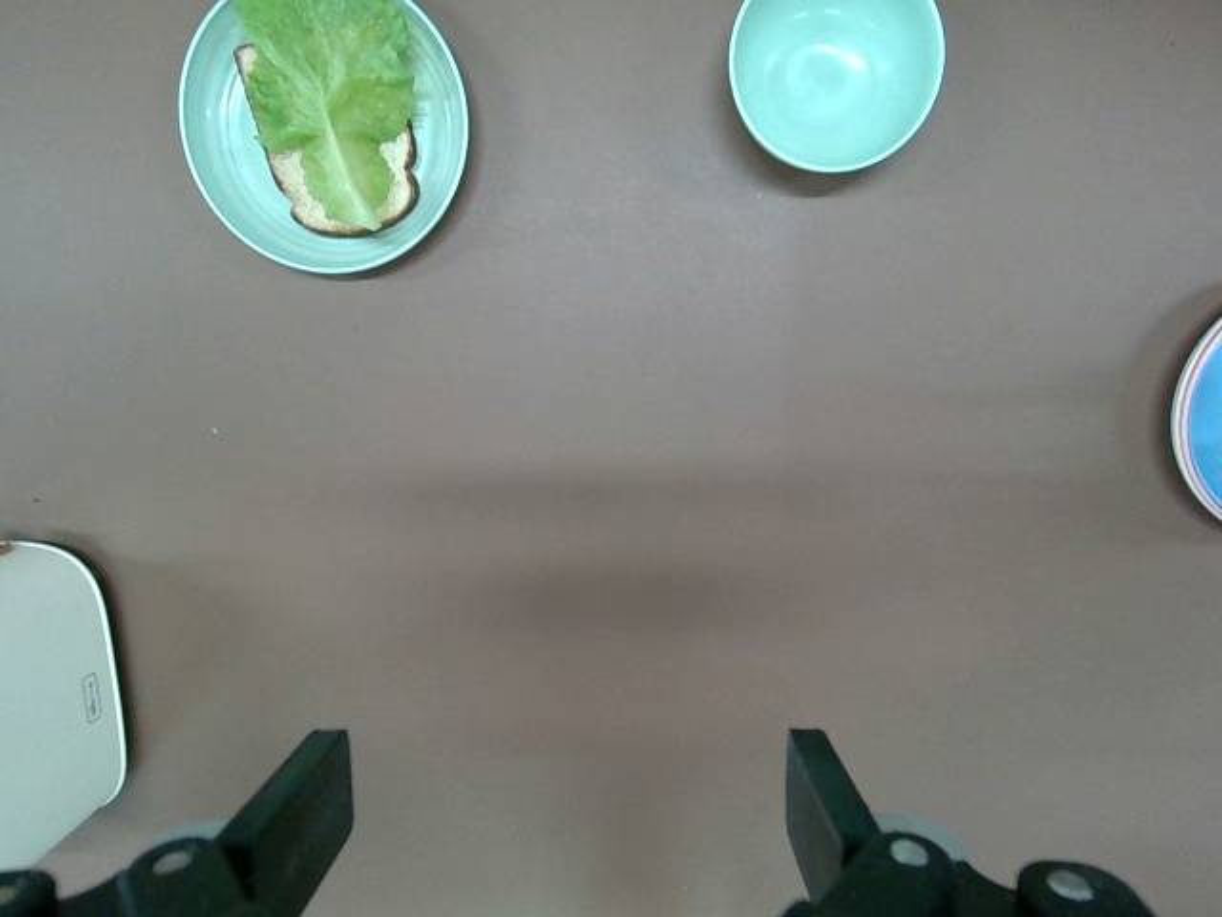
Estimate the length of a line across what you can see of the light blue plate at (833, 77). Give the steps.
Actual size ≈ 13.5 cm
Edge pixels: (732, 85), (940, 85)
Size in pixels = 940 − 732 = 208 px
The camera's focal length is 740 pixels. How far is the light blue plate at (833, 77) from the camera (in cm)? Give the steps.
Distance = focal length × actual size ÷ size in pixels = 740 × 13.5 ÷ 208 = 48.0 cm
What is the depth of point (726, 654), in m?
0.593
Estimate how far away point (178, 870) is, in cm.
10.1
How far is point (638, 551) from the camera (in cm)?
57.9
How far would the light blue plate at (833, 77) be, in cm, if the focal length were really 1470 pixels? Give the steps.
Distance = focal length × actual size ÷ size in pixels = 1470 × 13.5 ÷ 208 = 95.4 cm
